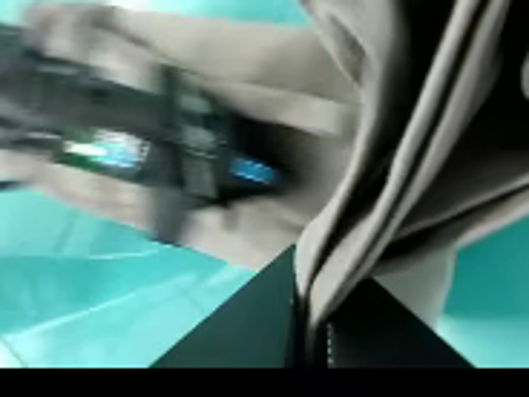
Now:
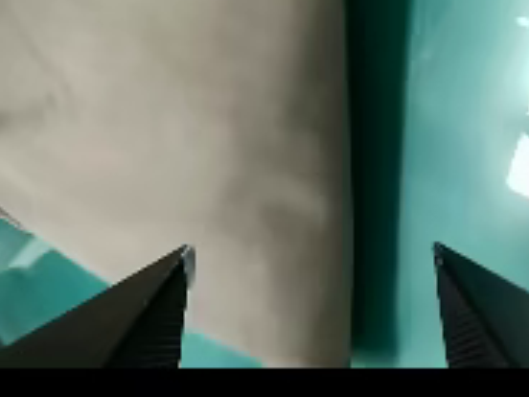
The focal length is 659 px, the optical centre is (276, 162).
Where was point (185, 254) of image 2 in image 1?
on the gripper
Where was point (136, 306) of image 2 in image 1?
on the gripper
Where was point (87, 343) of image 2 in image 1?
on the gripper
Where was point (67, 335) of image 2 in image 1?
on the gripper
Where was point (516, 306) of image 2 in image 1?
on the gripper
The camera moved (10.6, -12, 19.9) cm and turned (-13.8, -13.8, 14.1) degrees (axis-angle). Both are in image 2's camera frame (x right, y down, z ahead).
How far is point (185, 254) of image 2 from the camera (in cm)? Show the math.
Same point in image 1: it moves with the camera, so can't triangulate
Estimated depth ≈ 16.2 cm
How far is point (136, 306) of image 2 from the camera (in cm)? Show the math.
Same point in image 1: it moves with the camera, so can't triangulate
Estimated depth ≈ 13.0 cm
